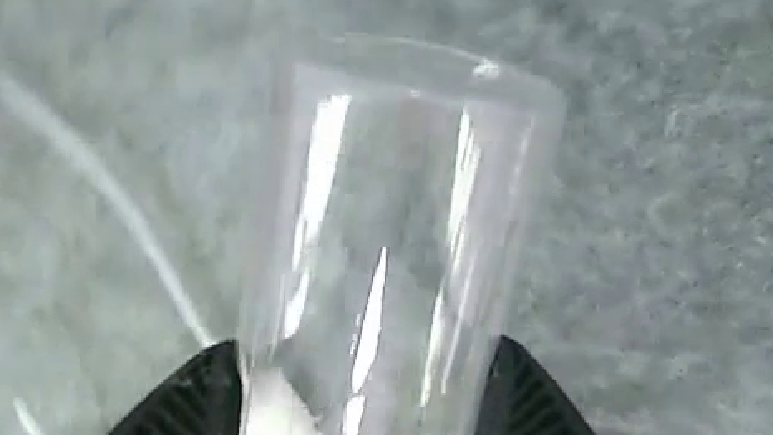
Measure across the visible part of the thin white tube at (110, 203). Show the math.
Actual size ≈ 8.4 cm
Endpoints: (4, 73), (195, 307)
Size in pixels = sqrt((195 - 4)^2 + (307 - 73)^2) = 302 px
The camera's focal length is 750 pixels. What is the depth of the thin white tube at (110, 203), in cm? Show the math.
Distance from the camera = focal length * actual size / size in pixels = 750 * 8.4 / 302 = 20.9 cm
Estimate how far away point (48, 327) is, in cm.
22.9
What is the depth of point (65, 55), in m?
0.21
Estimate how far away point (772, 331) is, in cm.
21.6
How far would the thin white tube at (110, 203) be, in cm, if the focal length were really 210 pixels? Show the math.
Distance from the camera = focal length * actual size / size in pixels = 210 * 8.4 / 302 = 5.8 cm
